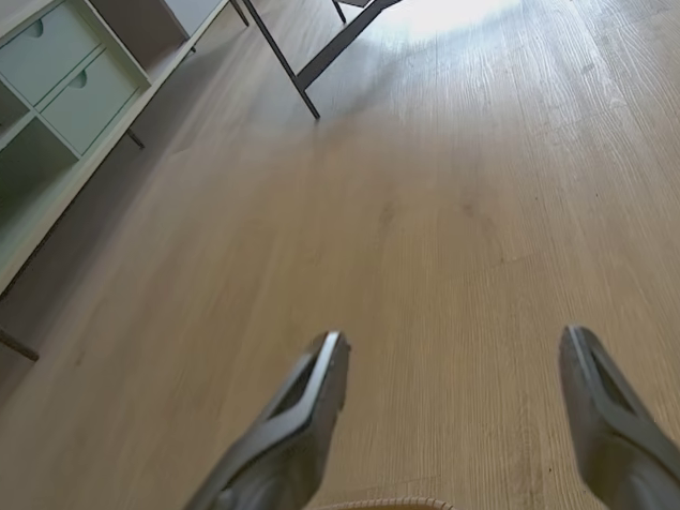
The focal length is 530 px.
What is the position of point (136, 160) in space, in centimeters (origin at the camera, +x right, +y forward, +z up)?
(-67.6, 195.8, 32.2)

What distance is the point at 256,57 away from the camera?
6.945 feet

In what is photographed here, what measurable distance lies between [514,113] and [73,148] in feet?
3.780

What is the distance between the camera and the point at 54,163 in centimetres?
155.8

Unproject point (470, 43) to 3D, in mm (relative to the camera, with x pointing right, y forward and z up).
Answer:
(324, 1289, 531)

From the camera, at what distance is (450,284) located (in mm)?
771

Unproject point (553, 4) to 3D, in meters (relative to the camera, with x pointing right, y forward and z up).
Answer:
(0.513, 1.215, 0.613)

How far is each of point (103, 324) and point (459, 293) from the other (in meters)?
0.851

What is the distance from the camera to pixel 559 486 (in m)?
0.496

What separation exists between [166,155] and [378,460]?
1.446 metres

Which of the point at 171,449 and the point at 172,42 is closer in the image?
the point at 171,449

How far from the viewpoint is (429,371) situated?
2.243ft

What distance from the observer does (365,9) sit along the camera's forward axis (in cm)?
149.2

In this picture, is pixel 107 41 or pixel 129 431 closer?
pixel 129 431

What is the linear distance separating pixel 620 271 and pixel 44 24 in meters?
1.582

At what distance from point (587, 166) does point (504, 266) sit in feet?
0.730

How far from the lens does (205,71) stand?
7.661 ft

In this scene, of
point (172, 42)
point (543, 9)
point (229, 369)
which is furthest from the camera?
point (172, 42)

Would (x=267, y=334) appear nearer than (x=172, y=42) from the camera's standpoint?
Yes

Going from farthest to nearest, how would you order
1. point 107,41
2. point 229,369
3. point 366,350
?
point 107,41, point 229,369, point 366,350

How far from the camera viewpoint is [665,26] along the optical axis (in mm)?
917

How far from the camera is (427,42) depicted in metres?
1.436

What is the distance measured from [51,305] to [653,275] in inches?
55.36
